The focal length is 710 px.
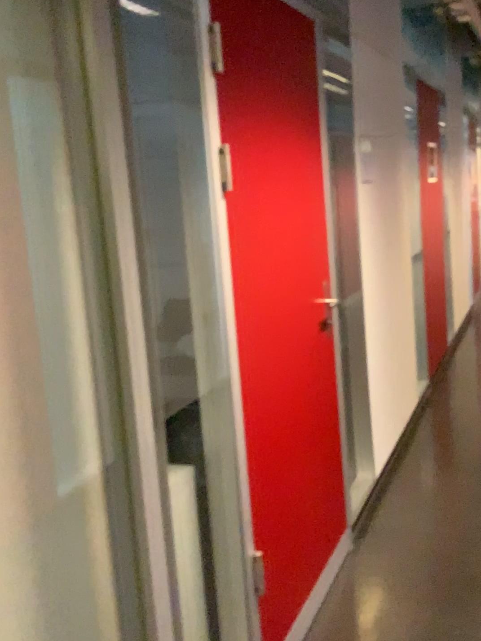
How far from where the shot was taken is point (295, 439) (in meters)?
2.38

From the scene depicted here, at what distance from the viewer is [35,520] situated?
1190 mm

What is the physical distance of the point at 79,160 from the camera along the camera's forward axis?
117 cm

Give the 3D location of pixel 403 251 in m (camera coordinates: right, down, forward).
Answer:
(0.95, -0.41, 4.13)

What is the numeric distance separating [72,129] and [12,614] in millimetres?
779

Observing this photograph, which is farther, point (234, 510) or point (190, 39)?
point (234, 510)

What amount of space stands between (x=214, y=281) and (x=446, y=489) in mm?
2082

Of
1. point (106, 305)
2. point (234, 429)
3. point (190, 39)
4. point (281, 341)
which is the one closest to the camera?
point (106, 305)

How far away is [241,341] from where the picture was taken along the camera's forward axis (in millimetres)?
1953

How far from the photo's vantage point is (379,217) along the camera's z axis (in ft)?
11.6

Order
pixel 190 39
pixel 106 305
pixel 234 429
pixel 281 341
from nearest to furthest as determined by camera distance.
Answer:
pixel 106 305
pixel 190 39
pixel 234 429
pixel 281 341

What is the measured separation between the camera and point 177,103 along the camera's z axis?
1.78 metres

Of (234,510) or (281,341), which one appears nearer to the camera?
(234,510)

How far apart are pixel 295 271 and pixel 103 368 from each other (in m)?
1.25

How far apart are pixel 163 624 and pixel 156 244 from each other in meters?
0.94

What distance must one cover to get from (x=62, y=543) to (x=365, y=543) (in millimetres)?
1986

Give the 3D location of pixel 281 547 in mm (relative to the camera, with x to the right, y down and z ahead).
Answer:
(129, 709, 2269)

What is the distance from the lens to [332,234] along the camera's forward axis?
3.06 m

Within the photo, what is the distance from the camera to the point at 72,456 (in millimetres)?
1285

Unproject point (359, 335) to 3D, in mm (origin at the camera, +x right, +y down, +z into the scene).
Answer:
(543, 67, 3260)

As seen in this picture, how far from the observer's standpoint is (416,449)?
12.9 ft

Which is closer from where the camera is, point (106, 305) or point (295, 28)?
point (106, 305)

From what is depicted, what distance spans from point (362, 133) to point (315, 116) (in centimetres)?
68
